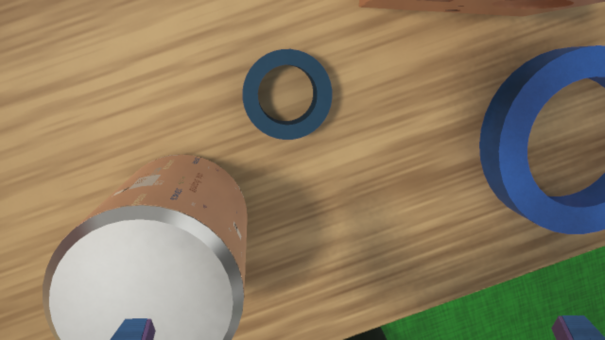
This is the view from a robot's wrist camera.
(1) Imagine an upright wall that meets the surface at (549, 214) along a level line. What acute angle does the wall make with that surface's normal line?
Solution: 0°
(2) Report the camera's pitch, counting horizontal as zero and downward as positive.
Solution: 76°
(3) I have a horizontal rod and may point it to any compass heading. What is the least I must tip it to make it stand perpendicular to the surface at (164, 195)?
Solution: 0°
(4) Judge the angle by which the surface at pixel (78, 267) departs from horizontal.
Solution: 0°
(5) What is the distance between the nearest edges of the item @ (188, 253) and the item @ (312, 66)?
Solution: 32 millimetres
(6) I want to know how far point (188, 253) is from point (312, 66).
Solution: 126 millimetres
